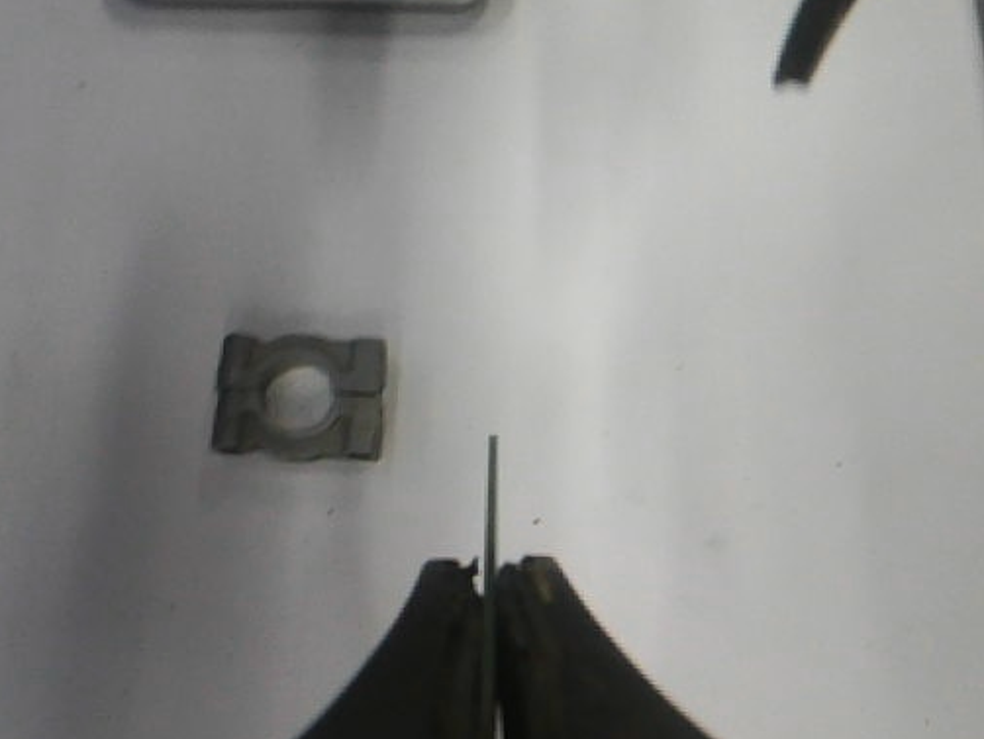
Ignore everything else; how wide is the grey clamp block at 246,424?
approximately 5.2 cm

